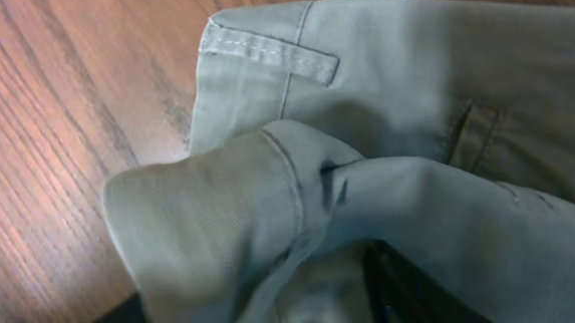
> Measured only along the gripper's pointing direction, how far away from the fingertips is the garment at x=443, y=93, in centimetres? A rough figure will do. Tell me briefly.
Roughly 5 cm.
> Please say if the garment at x=443, y=93 is on the left or right of the tool. Tell me briefly.
Right.
